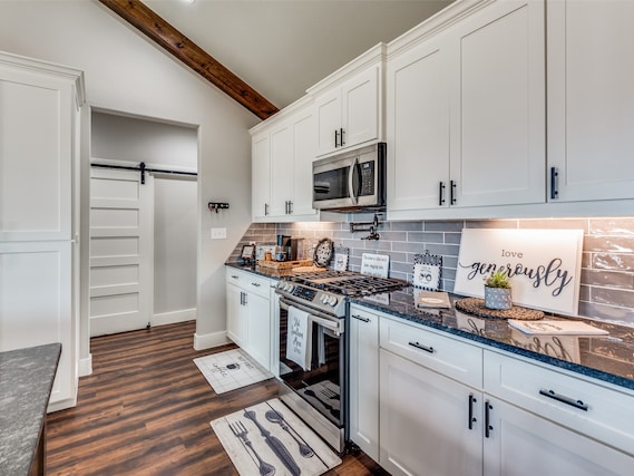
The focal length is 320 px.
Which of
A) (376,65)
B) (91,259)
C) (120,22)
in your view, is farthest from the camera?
(91,259)

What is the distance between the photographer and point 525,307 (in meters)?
1.59

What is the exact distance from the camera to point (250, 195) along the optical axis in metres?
3.85

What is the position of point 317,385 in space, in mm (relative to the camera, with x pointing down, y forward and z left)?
(973, 2119, -4)

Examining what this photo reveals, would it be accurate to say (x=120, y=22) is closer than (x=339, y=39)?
No

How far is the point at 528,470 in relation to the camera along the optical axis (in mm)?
1095

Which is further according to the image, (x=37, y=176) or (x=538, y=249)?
(x=37, y=176)

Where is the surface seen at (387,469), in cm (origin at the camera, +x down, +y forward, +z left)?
(123, 168, -38)

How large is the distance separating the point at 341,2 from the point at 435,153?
1482 mm

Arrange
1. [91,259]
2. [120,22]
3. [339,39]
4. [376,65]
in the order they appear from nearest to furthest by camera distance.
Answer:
[376,65], [339,39], [120,22], [91,259]

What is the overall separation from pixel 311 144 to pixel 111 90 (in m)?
2.01

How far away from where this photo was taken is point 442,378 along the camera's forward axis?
138 centimetres

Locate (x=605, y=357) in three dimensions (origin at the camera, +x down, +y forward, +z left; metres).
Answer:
(0.39, 1.00, -0.94)

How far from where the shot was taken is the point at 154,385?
9.25 ft

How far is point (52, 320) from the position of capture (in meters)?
2.28

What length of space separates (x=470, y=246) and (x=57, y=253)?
274 cm

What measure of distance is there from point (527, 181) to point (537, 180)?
4 centimetres

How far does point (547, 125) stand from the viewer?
4.28 ft

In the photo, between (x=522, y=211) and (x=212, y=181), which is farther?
(x=212, y=181)

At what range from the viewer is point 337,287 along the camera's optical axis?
6.96 ft

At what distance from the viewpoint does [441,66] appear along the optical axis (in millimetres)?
1707

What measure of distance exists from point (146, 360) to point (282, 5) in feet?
11.6

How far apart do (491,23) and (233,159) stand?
9.44 feet
